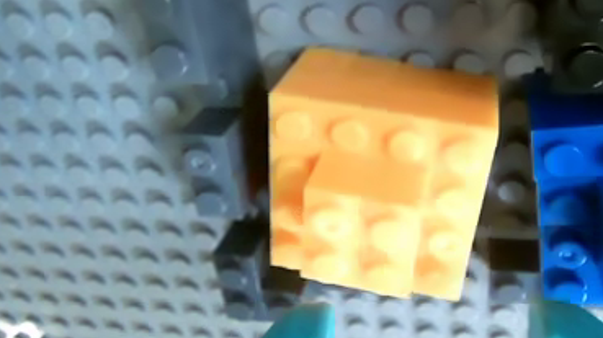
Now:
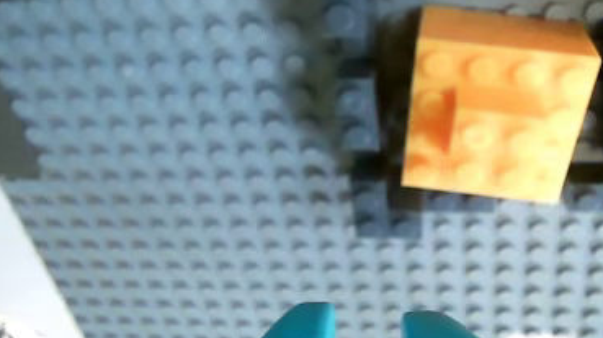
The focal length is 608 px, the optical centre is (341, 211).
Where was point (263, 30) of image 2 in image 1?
[125, 64]
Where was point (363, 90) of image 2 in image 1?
[214, 149]
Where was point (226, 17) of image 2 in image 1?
[82, 47]
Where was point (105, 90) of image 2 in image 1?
out of view
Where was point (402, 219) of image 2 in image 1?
[278, 301]
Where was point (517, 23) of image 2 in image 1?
[413, 76]
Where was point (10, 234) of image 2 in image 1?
out of view
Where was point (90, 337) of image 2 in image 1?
out of view
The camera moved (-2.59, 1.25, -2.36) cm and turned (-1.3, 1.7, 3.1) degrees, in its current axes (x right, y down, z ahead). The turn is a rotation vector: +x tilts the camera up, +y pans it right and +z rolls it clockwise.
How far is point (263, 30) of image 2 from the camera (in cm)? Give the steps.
Match in image 1: (125, 64)
Lens distortion: small
With the camera's turn undone = (125, 64) rotated by (1.3, -1.7, -3.1) degrees = (95, 60)
Shift in x = 95 − 263 = -168 px
Pixels from centre = 95 − 341 = -246 px
Depth = (focal length × move right − pixels from centre × move ahead) ÷ shift = (608 × (-2.59) − (-246) × (-2.36)) ÷ (-168) = (-1574.72 − 580.56) ÷ (-168) = -2155.28 ÷ (-168) = 12.8 cm
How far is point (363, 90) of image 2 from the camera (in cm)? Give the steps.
Match in image 1: (214, 149)
Lens distortion: small
With the camera's turn undone = (214, 149) rotated by (1.3, -1.7, -3.1) degrees = (191, 142)
Shift in x = 191 − 363 = -172 px
Pixels from centre = 191 − 341 = -150 px
Depth = (focal length × move right − pixels from centre × move ahead) ÷ shift = (608 × (-2.59) − (-150) × (-2.36)) ÷ (-172) = (-1574.72 − 354) ÷ (-172) = -1928.72 ÷ (-172) = 11.2 cm
